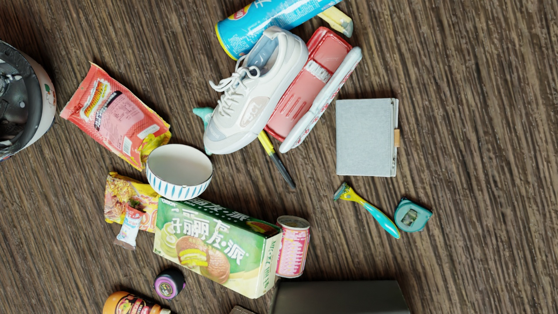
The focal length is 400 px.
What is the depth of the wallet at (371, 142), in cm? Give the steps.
Endpoints: (369, 98), (369, 176)
True span ≈ 13.1 cm
Span in the image = 176 − 98 = 78 px
Distance from the camera = focal length × true span ÷ span in the image = 400 × 13.1 ÷ 78 = 67.2 cm
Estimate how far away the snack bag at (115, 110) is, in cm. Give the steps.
Endpoints: (80, 83), (166, 143)
True span ≈ 19.8 cm
Span in the image = √((166 − 80)² + (143 − 83)²) = 105 px
Distance from the camera = focal length × true span ÷ span in the image = 400 × 19.8 ÷ 105 = 75.4 cm
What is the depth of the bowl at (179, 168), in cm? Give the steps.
Endpoints: (145, 172), (213, 172)
True span ≈ 12.1 cm
Span in the image = 213 − 145 = 68 px
Distance from the camera = focal length × true span ÷ span in the image = 400 × 12.1 ÷ 68 = 71.2 cm
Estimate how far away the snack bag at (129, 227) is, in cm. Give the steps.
Endpoints: (137, 209), (123, 247)
True span ≈ 7.7 cm
Span in the image = √((137 − 123)² + (247 − 209)²) = 40 px
Distance from the camera = focal length × true span ÷ span in the image = 400 × 7.7 ÷ 40 = 77.0 cm
